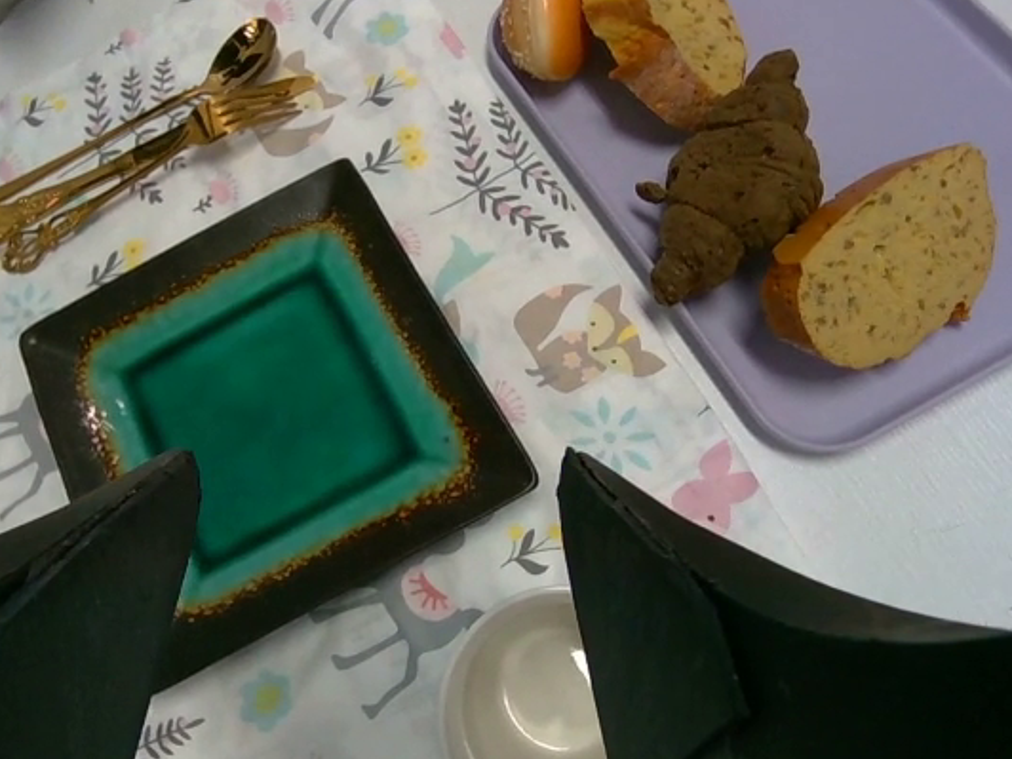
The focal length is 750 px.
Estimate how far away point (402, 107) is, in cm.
43.1
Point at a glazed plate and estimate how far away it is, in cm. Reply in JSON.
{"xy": [284, 347], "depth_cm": 38.9}
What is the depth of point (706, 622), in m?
0.08
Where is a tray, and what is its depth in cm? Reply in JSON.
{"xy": [910, 71], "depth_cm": 38.5}
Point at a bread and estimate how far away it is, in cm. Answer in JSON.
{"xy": [889, 265], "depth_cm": 31.6}
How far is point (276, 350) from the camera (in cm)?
38.9
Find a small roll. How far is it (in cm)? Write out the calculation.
Position in the image: (543, 21)
Edge pixels: (503, 1), (581, 4)
Span in pixels = √((581 - 503)² + (4 - 1)²) = 78 px
Actual span ≈ 4.1 cm
Distance from the camera = focal length × actual span / span in pixels = 750 × 4.1 / 78 = 39.4 cm
